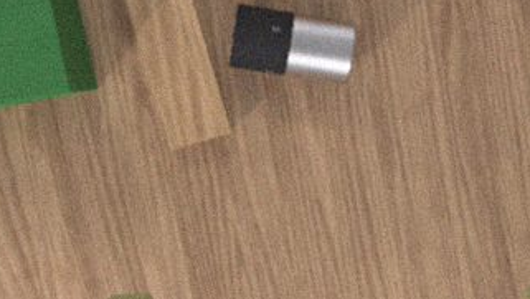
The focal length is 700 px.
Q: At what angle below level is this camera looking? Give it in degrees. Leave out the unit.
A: 84
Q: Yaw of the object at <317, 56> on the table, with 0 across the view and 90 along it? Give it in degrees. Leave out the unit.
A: 9
